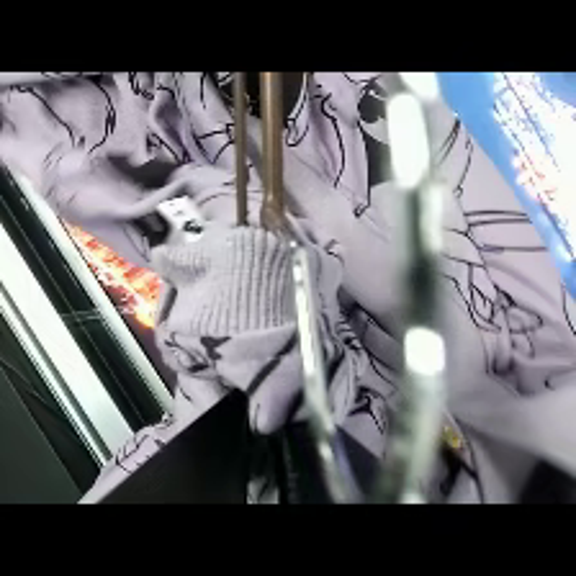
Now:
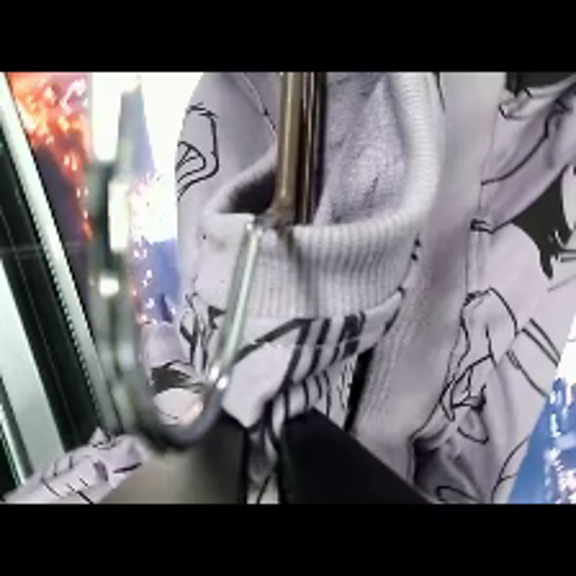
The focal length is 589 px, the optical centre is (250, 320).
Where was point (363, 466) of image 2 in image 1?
on the gripper
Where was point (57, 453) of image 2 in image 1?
[130, 438]
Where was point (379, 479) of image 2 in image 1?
on the gripper
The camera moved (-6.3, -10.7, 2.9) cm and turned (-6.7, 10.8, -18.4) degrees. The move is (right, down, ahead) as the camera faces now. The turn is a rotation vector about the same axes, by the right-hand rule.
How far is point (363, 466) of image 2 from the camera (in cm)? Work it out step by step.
Match in image 1: it moves with the camera, so can't triangulate
Estimated depth ≈ 15.1 cm
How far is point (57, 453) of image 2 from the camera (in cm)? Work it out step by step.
Match in image 1: (130, 438)
Lens distortion: small
Without the rotation = (130, 438) rotated by (6.7, -10.8, 18.4) degrees = (-10, 310)
Shift in y = 310 - 453 = -143 px
Pixels from centre = 310 - 320 = -10 px
Depth = (focal length · move down - pixels from centre · move ahead) / shift = (589 · (-10.7) - (-10) · 2.9) / (-143) = (-6302.3 - (-29)) / (-143) = -6273.3 / (-143) = 43.9 cm
